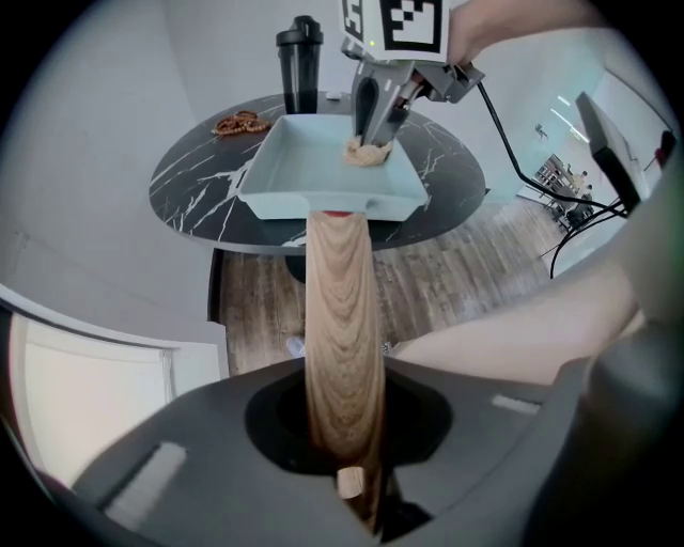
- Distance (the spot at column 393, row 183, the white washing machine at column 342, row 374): not in view
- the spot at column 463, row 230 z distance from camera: 114.4 cm
